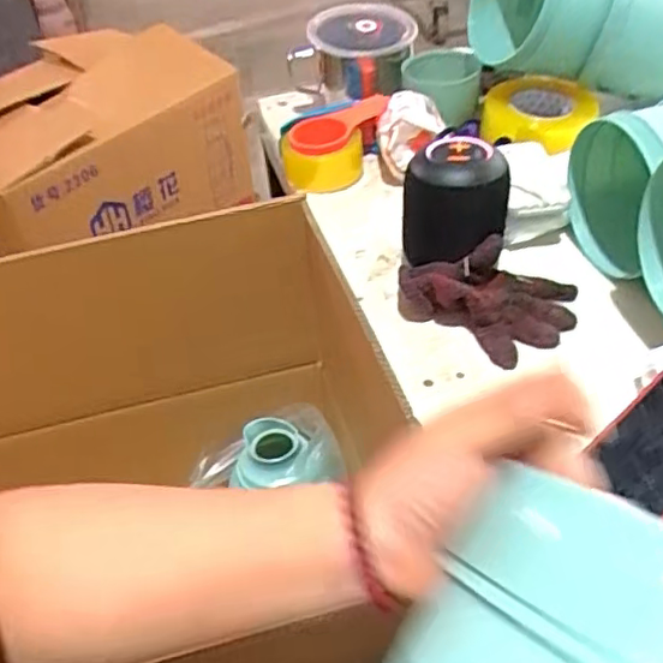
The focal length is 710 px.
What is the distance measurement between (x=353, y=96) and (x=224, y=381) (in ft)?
1.453

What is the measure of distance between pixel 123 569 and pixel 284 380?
0.667 meters

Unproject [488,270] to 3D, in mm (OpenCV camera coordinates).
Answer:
(162, -60, 758)

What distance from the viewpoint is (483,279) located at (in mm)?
759

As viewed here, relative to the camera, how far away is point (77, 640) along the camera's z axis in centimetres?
30.6

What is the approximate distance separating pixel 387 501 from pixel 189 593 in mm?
101

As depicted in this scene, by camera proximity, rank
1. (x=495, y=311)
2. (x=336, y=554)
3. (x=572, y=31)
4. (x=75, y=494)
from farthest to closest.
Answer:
(x=572, y=31) > (x=495, y=311) > (x=75, y=494) > (x=336, y=554)

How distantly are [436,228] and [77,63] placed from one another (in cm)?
141.8

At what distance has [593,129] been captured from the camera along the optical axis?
30.08 inches

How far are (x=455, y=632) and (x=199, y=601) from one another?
0.424 feet

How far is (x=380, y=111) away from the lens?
3.133 ft

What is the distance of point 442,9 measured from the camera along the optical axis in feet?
8.704

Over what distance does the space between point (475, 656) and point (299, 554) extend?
10.7cm

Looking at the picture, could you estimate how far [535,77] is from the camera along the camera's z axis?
964 millimetres

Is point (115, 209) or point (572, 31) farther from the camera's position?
point (115, 209)

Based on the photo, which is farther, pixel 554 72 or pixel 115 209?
pixel 115 209

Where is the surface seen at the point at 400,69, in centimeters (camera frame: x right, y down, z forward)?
(9.1, -35.1, 101.6)

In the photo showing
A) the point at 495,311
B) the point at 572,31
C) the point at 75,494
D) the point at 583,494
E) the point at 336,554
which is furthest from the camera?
the point at 572,31

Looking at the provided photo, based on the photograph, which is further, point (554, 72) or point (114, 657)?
point (554, 72)

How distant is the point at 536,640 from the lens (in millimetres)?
208

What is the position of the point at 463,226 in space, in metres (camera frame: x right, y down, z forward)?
(0.129, -0.102, 0.729)

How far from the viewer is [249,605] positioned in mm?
311

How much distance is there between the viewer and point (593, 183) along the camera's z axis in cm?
82.7
